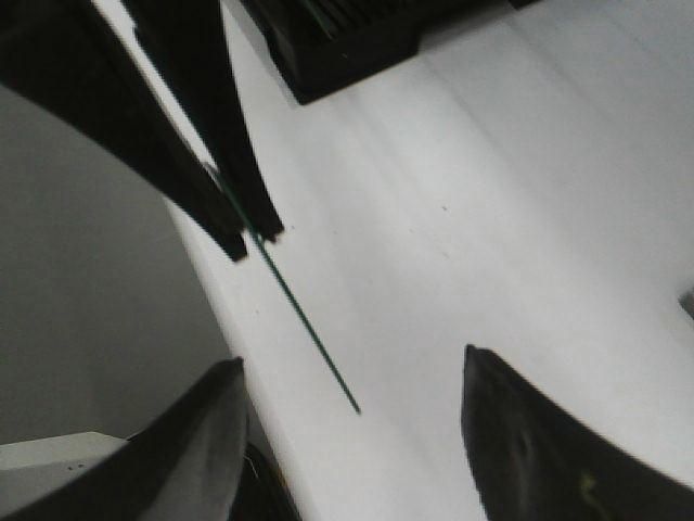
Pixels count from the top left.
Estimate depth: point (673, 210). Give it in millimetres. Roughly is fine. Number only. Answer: 310
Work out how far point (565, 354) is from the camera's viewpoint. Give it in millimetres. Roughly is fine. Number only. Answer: 273
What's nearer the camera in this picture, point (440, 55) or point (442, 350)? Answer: point (442, 350)
